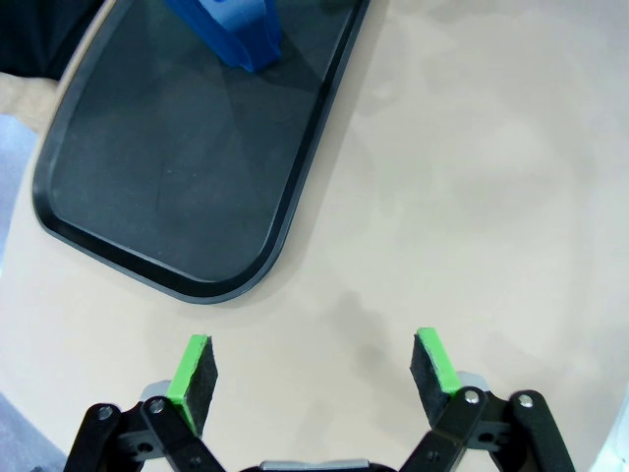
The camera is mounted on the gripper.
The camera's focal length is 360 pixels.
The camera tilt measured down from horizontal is 80°.
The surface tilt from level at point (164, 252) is 1°.
